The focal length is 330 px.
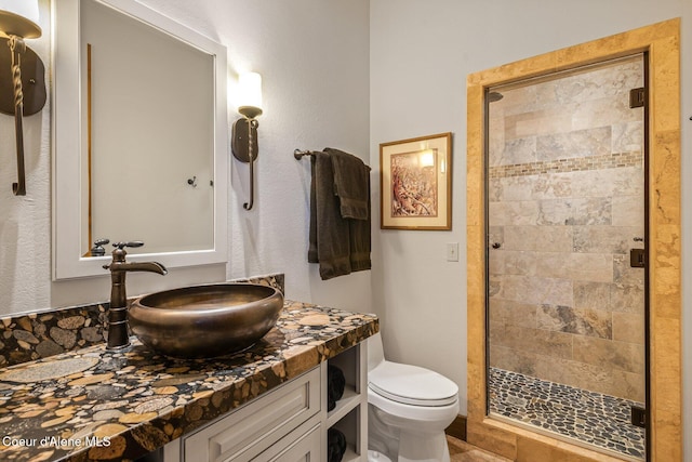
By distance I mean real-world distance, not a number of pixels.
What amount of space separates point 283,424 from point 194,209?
2.63ft

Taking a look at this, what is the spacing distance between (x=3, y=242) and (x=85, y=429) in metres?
0.60

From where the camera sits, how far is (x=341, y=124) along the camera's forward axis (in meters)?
1.98

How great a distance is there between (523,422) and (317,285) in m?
1.37

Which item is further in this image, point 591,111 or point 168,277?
point 591,111

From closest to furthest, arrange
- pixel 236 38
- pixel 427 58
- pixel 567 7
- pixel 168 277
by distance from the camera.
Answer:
pixel 168 277, pixel 236 38, pixel 567 7, pixel 427 58

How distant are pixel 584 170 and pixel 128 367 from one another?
2958 mm

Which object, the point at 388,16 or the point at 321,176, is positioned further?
the point at 388,16

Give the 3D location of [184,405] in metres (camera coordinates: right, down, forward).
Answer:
(-0.29, 0.31, 0.59)

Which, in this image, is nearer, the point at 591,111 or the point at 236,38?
the point at 236,38

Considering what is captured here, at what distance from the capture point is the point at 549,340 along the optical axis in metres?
2.62

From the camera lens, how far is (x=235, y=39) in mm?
1366

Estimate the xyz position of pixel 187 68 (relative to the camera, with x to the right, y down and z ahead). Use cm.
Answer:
(-58, -59, 121)

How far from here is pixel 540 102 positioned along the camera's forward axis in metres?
2.51

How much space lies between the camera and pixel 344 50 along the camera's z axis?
2.01m

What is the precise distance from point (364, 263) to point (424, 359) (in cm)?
71

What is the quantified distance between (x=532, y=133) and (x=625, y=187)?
735 millimetres

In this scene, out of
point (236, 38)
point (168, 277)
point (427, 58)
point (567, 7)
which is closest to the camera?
point (168, 277)

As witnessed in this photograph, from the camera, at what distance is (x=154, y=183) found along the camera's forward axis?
3.71 ft

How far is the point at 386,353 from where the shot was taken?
2252mm

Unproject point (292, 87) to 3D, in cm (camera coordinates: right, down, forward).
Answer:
(-26, -71, 164)

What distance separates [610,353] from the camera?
7.70 feet

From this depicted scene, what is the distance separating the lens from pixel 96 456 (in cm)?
48
